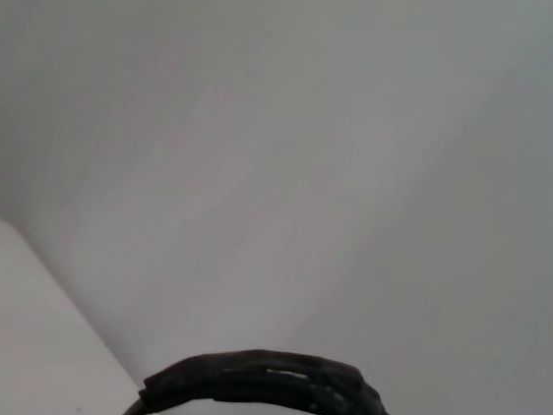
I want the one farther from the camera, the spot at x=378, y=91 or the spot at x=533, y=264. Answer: spot at x=378, y=91
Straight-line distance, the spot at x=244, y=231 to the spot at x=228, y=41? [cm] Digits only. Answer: 23.4
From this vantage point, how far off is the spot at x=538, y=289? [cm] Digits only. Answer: 42.7
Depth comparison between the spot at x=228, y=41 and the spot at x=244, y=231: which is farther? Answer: spot at x=228, y=41
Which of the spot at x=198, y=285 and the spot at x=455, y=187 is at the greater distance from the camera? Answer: spot at x=198, y=285
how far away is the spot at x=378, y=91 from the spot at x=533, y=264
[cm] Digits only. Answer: 20.7
